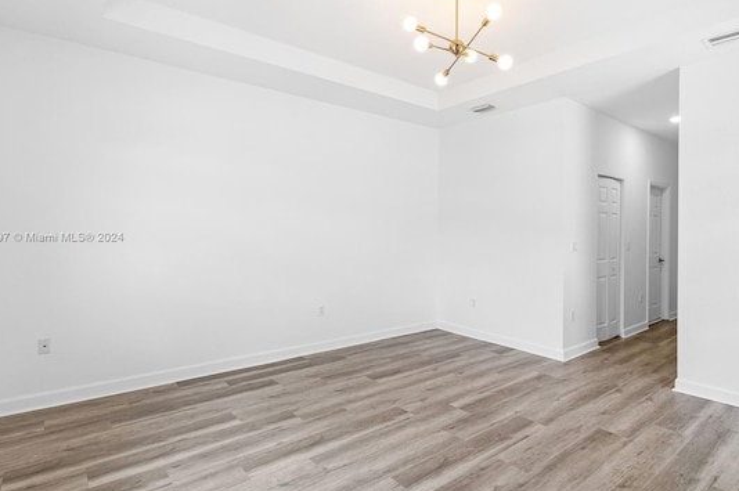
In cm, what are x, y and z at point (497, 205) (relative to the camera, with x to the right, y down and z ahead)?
(157, -49, 520)

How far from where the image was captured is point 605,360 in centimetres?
451

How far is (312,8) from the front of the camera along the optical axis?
325cm

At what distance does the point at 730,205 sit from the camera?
3.30 meters

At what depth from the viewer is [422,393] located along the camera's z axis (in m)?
3.62

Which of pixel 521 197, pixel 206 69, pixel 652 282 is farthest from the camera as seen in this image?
pixel 652 282

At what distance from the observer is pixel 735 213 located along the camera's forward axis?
3276mm

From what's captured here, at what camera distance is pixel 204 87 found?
401 centimetres

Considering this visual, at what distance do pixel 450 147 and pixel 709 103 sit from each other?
9.65 ft

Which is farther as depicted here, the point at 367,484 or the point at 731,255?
the point at 731,255

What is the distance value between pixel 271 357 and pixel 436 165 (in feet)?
10.9

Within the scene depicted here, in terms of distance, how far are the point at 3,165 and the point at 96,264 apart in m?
0.92

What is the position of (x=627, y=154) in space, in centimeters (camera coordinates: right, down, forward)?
(340, -120, 551)

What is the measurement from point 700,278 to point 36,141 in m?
5.34

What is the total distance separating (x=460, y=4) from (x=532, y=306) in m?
3.21

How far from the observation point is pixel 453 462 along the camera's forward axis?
8.29 feet

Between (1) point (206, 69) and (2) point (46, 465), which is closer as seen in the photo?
(2) point (46, 465)

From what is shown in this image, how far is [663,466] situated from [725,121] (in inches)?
106

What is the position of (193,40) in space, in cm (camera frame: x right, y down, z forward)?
(-136, -159, 338)

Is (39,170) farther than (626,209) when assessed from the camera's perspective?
No

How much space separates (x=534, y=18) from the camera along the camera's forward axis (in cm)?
327

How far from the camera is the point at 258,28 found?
3.56 metres

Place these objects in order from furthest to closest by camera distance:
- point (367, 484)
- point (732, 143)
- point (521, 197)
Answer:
point (521, 197) → point (732, 143) → point (367, 484)
